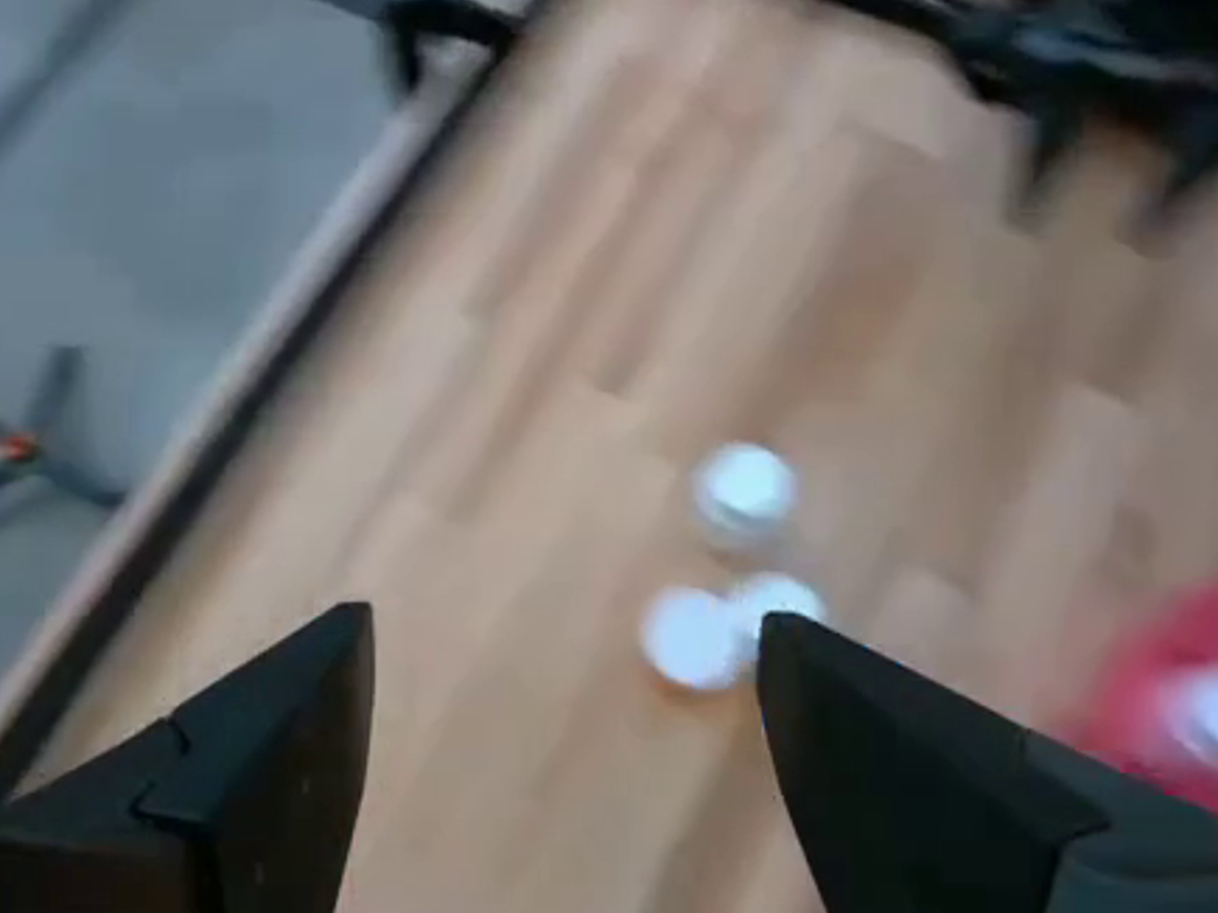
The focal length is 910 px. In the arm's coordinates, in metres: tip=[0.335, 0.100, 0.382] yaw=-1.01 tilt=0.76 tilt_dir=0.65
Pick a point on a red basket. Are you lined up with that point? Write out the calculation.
Red basket: at (1166, 723)
Where the gripper would land if lowered vertically: (595, 837)
Offset right in the image ≈ 0.261 m
Offset up in the image ≈ 0.042 m
Image right, in the arm's axes = (cos(yaw), sin(yaw)) = (cos(-1.01), sin(-1.01)) = (0.532, -0.847)
Image up, in the arm's axes = (-sin(yaw), cos(yaw)) = (0.847, 0.532)
Move = offset right * image right + offset up * image up = 0.261 * (0.532, -0.847) + 0.042 * (0.847, 0.532) = (0.174, -0.199) m
New position = tip + move = (0.335, 0.100) + (0.174, -0.199) = (0.509, -0.099) m
Distance to move = sqrt(0.174^2 + (-0.199)^2) = 0.264 m
Lined up (within 0.02 m)? 0.264 >= 0.02, so no
